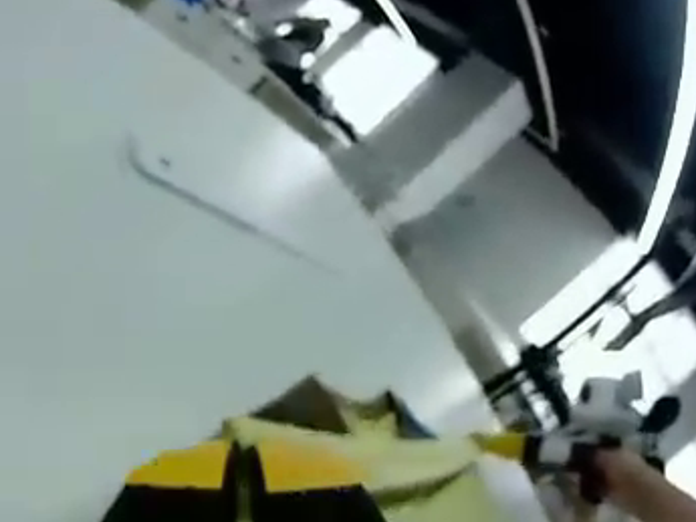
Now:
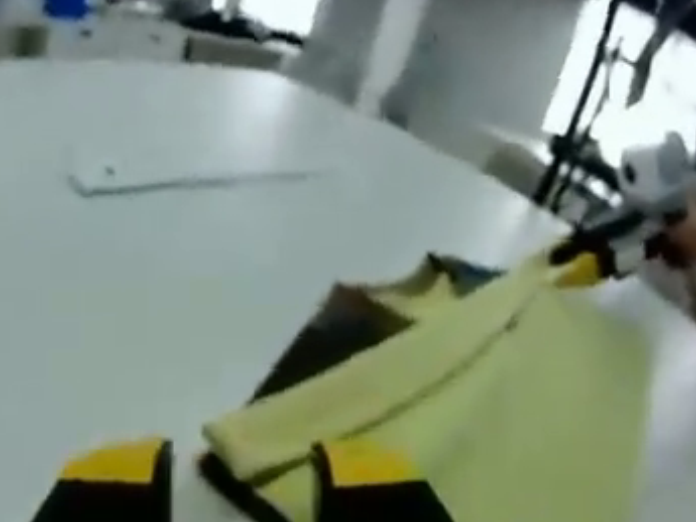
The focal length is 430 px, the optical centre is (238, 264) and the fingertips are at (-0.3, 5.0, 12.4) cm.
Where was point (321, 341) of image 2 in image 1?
[283, 414]
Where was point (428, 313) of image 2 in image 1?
[370, 438]
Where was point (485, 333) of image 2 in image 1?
[404, 482]
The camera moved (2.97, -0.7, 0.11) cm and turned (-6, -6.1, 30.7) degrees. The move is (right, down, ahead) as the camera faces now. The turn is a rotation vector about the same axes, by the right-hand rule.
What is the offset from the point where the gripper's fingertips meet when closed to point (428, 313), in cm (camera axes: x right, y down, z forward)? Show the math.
Same point in image 1: (370, 438)
Lens distortion: too large to triangulate
Estimated depth ≈ 25.2 cm
Right of the camera ≈ 12.0 cm
Down from the camera ≈ 3.1 cm
From the fingertips = (right, down, depth) − fingertips = (12.0, 3.1, 25.2) − (-0.3, 5.0, 12.4) = (12.3, -1.9, 12.8) cm
Would closing now pinch that exact spot? no
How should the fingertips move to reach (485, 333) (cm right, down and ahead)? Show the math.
Same point in image 1: (404, 482)
Lens distortion: too large to triangulate
Estimated depth ≈ 23.6 cm
Right of the camera ≈ 15.5 cm
Down from the camera ≈ 4.4 cm
From the fingertips = (right, down, depth) − fingertips = (15.5, 4.4, 23.6) − (-0.3, 5.0, 12.4) = (15.8, -0.6, 11.2) cm
Would closing now pinch that exact spot? no
